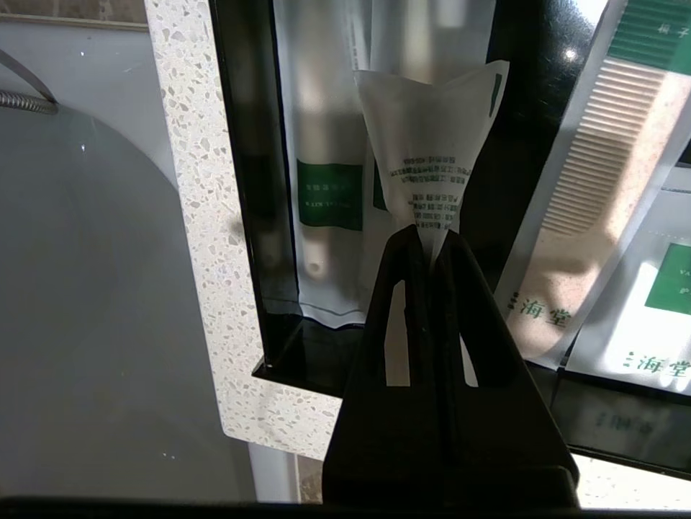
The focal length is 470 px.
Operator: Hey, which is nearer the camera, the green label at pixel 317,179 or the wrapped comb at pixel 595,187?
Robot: The wrapped comb
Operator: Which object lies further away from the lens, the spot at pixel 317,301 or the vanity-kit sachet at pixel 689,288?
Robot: The spot at pixel 317,301
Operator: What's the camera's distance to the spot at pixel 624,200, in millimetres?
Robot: 154 millimetres
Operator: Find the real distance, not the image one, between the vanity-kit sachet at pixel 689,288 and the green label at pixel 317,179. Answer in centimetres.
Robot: 14.5 centimetres
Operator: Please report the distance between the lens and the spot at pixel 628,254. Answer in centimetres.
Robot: 16.2 centimetres
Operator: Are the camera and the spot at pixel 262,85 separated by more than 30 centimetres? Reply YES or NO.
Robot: NO
